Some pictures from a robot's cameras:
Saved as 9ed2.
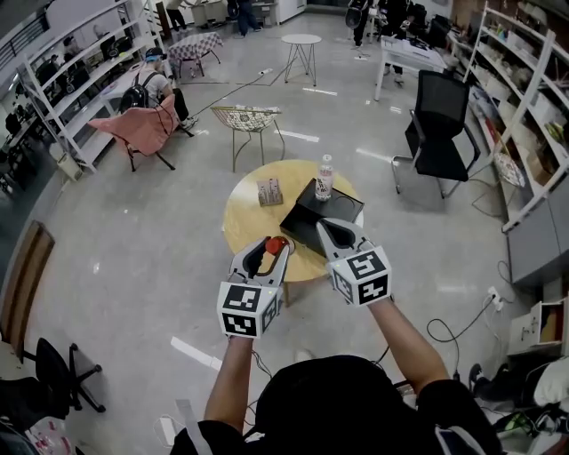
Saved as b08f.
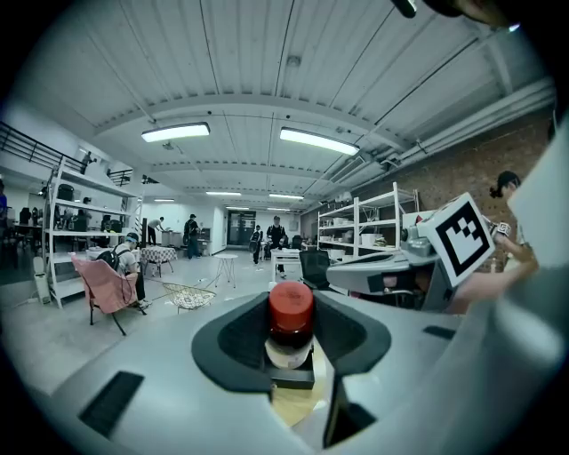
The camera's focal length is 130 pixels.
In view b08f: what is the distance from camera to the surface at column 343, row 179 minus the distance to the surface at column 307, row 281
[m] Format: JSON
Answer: {"estimate_m": 1.73}
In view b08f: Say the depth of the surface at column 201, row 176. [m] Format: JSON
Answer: {"estimate_m": 3.68}
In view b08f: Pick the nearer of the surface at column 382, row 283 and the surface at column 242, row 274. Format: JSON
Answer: {"estimate": "surface at column 382, row 283"}
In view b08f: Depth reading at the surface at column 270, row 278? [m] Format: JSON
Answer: {"estimate_m": 3.36}
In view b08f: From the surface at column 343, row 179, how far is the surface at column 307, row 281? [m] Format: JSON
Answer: {"estimate_m": 2.83}
